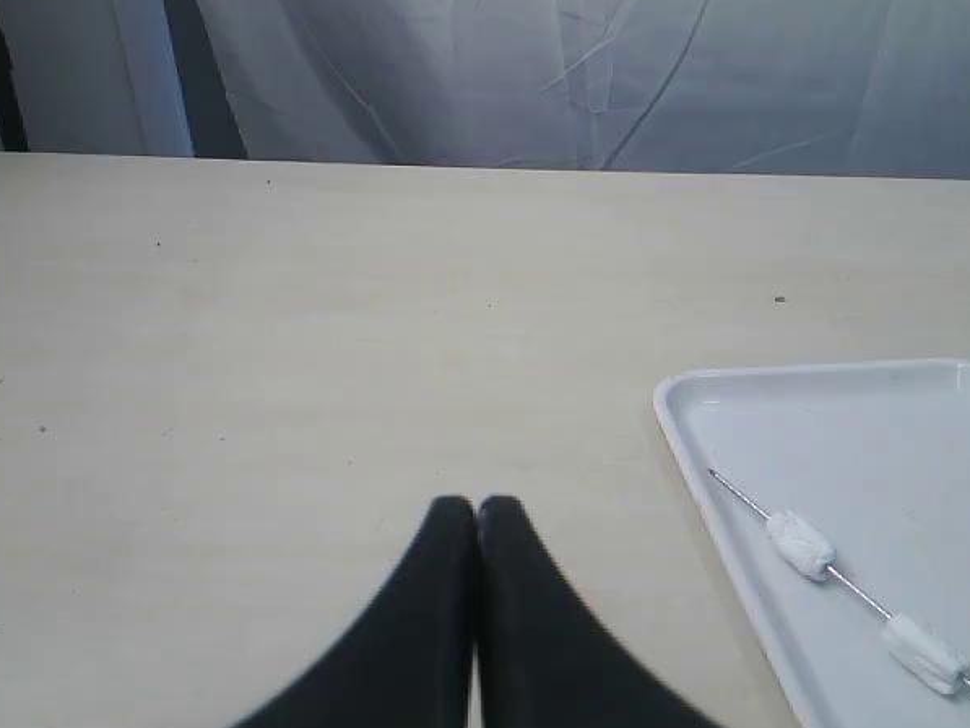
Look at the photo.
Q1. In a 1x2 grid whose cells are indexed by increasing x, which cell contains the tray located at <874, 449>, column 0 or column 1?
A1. Column 1

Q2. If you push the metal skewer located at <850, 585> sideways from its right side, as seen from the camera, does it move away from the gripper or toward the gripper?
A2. Toward the gripper

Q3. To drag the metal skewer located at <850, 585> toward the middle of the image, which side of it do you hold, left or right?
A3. Left

